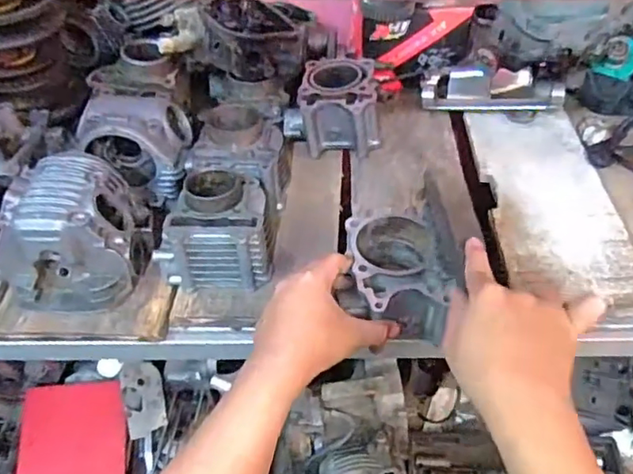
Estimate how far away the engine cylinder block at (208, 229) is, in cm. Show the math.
Opposite edges: (215, 169), (215, 288)
True size ≈ 12.7 cm
Apparent size = 288 - 169 = 119 px
Focal length ≈ 570 px
Distance from the camera = focal length × true size / apparent size = 570 × 12.7 / 119 = 60.8 cm
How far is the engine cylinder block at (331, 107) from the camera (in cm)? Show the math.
Opposite edges: (318, 60), (318, 157)
True size ≈ 12.7 cm
Apparent size = 157 - 60 = 97 px
Distance from the camera = focal length × true size / apparent size = 570 × 12.7 / 97 = 74.6 cm
